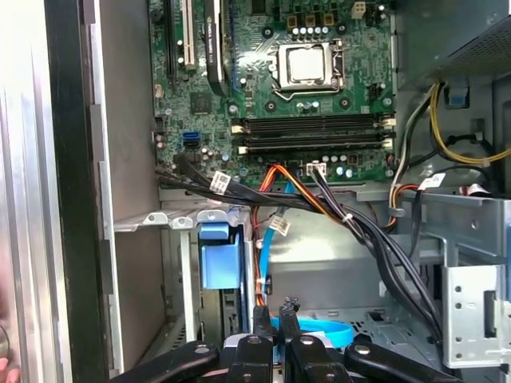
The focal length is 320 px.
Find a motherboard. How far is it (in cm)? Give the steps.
Position in the image: (263, 83)
Edges: (154, 93), (392, 93)
Size in the image = 392 - 154 = 238 px
True size ~ 24.4 cm
Depth = focal length * true size / size in the image = 320 * 24.4 / 238 = 32.8 cm
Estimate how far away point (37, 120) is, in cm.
34.6
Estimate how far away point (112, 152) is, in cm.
22.8
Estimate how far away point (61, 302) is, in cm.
35.6
